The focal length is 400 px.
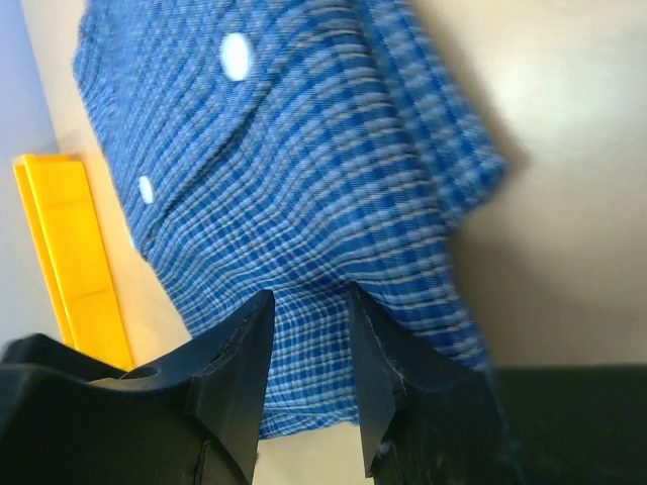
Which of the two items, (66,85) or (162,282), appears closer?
(162,282)

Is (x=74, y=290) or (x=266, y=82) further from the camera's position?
(x=74, y=290)

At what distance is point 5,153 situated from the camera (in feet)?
2.08

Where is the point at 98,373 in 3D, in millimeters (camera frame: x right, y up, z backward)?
(-120, -68, -210)

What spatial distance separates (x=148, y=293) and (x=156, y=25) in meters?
0.32

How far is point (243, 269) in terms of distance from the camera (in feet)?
0.55

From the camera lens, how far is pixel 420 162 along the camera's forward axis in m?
0.11

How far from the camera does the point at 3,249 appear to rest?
65.2cm

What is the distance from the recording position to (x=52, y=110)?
0.61 meters

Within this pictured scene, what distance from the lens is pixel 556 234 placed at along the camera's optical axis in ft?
0.33

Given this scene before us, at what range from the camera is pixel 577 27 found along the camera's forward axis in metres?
0.09

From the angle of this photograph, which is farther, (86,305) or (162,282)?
(86,305)

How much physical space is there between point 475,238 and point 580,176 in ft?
0.11

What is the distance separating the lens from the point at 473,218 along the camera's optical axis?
116 millimetres

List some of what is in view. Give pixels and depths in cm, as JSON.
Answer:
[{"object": "shirt", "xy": [302, 171], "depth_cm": 12.2}]

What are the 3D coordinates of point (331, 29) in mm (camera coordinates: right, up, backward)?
(2, 59, -108)

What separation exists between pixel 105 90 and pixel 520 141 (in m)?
0.22

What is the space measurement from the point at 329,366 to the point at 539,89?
4.41 inches
